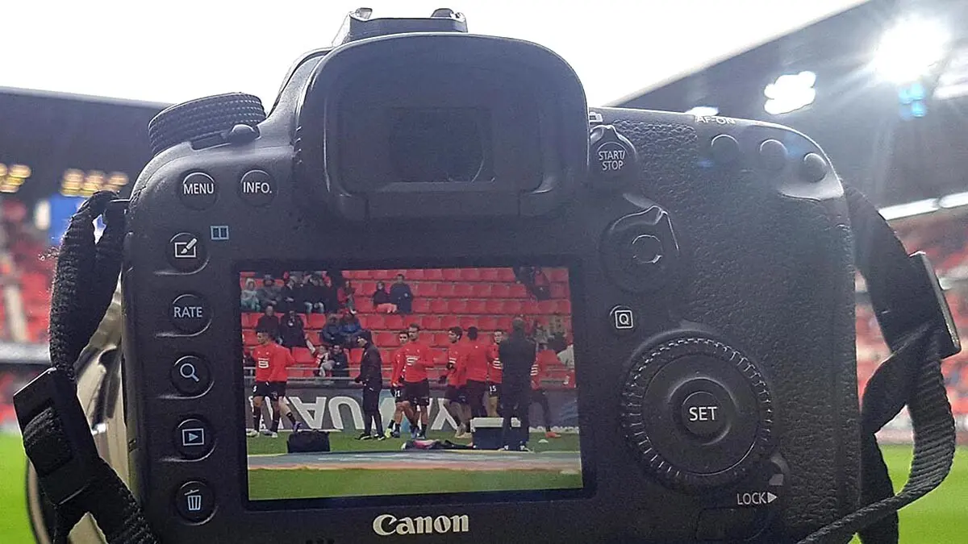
The depth at the camera neck strap buckle @ [56, 436] is 27.1 cm.
The depth of the quick control dial @ [697, 413] is 28.1 cm.
The depth at pixel [133, 297] is 27.4 cm.
